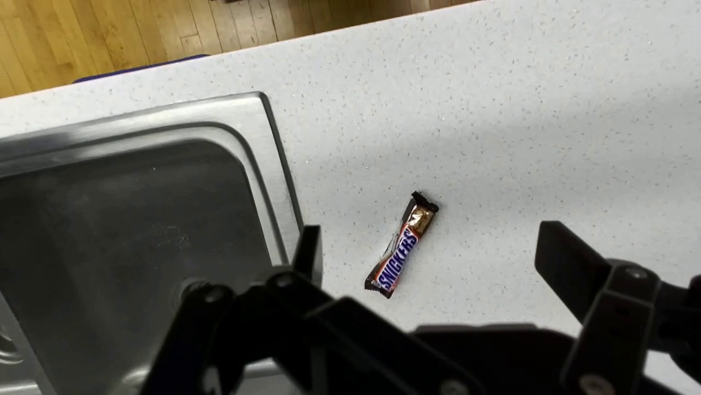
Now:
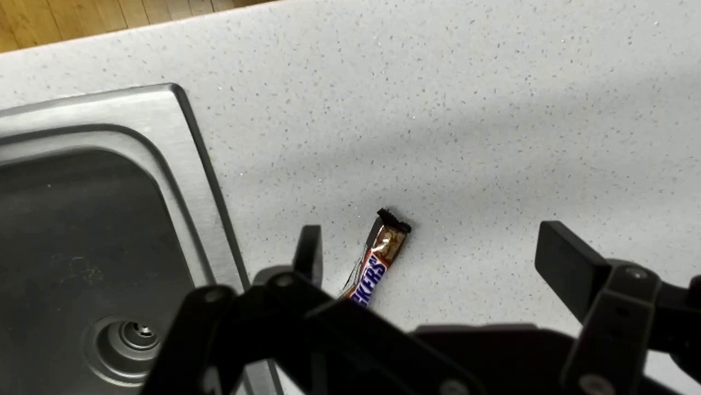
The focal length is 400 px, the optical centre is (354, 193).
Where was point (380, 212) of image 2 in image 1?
[414, 194]
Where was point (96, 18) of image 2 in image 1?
[172, 26]
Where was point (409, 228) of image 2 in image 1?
[437, 208]
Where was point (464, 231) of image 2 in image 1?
[483, 213]
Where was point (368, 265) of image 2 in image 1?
[403, 236]
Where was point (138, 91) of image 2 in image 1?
[234, 97]
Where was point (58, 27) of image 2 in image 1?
[141, 34]
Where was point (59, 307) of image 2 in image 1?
[155, 266]
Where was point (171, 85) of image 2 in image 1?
[258, 93]
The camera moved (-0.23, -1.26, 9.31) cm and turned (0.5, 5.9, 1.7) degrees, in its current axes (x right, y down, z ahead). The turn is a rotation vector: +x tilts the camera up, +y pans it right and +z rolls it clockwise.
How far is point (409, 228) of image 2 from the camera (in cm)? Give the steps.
Match in image 1: (437, 208)
Lens distortion: small
Without the rotation = (437, 208) rotated by (-0.5, -5.9, -1.7) degrees = (395, 209)
Shift in y = 209 - 228 = -19 px
Pixels from centre = 209 - 193 = 16 px
Depth = (focal length * move down - pixels from centre * move ahead) / shift = (400 * (-1.26) - 16 * 9.31) / (-19) = (-504 - 148.96) / (-19) = -652.96 / (-19) = 34.4 cm
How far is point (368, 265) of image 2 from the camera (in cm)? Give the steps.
Match in image 1: (403, 236)
Lens distortion: small
Without the rotation = (403, 236) rotated by (-0.5, -5.9, -1.7) degrees = (363, 238)
Shift in y = 238 - 265 = -27 px
Pixels from centre = 238 - 193 = 45 px
Depth = (focal length * move down - pixels from centre * move ahead) / shift = (400 * (-1.26) - 45 * 9.31) / (-27) = (-504 - 418.95) / (-27) = -922.95 / (-27) = 34.2 cm
